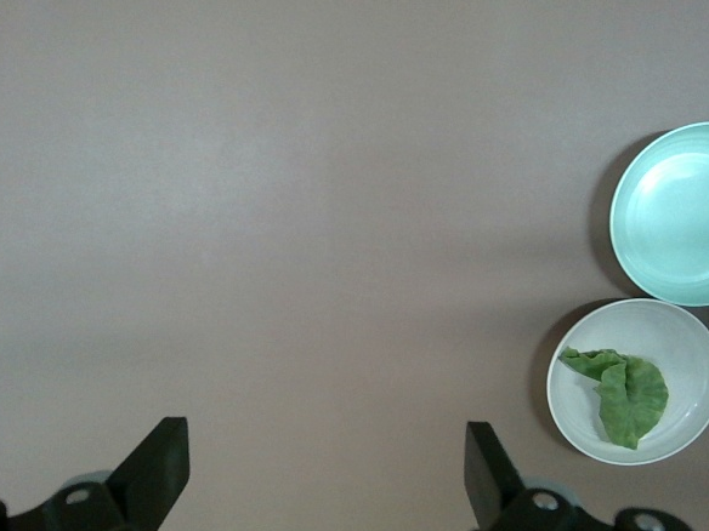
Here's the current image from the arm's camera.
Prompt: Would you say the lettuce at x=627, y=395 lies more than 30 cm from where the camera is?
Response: Yep.

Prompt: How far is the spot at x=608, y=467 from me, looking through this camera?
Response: 56.4 cm.

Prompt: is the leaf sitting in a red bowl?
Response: no, the bowl is white

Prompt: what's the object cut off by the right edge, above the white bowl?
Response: a light teal bowl

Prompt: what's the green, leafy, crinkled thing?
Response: a lettuce leaf

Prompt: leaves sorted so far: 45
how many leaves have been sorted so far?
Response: 45 leaves

